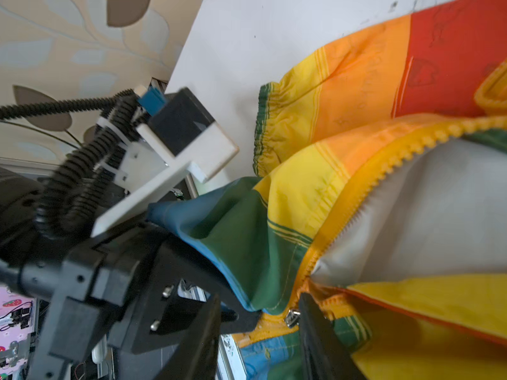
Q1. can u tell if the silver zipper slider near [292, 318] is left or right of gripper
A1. right

